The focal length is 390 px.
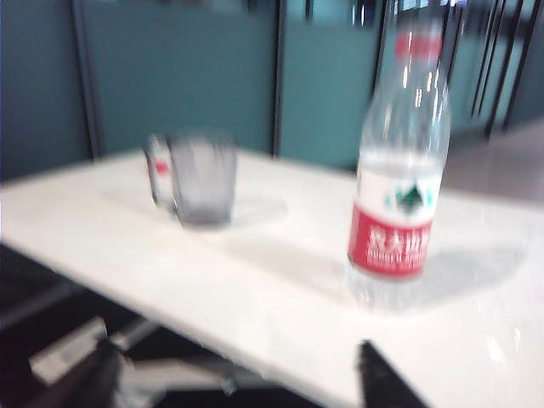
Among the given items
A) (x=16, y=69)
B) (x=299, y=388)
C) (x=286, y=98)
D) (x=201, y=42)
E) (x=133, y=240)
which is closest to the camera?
(x=299, y=388)

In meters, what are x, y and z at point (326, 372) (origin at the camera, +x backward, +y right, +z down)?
(-0.263, 0.034, 0.115)

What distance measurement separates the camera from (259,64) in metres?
1.895

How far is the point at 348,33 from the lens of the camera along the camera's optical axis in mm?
2290

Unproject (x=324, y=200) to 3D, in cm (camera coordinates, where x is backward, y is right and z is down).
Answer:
(-56.3, 6.9, -0.4)

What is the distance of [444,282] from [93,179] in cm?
51.7

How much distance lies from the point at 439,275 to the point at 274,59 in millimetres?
1772

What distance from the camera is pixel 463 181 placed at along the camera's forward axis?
9.967 feet

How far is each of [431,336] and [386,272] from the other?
0.059 metres

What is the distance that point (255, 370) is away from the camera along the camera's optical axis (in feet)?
0.904

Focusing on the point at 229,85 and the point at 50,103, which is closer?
the point at 50,103

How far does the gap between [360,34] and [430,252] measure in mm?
2257

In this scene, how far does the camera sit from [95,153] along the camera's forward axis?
146.6 centimetres

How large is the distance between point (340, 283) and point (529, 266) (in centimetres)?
20.9

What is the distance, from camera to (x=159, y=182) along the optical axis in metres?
0.606

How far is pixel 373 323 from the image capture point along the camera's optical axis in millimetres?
312

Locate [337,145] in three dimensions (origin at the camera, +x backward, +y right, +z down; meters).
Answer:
(-2.549, 0.403, -0.376)

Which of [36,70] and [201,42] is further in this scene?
[201,42]

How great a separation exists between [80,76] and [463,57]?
321.6 centimetres

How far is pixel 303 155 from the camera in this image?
91.67 inches

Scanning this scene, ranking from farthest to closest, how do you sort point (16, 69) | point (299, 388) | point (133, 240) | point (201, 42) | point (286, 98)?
point (286, 98) → point (201, 42) → point (16, 69) → point (133, 240) → point (299, 388)

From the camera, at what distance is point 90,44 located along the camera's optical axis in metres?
1.346
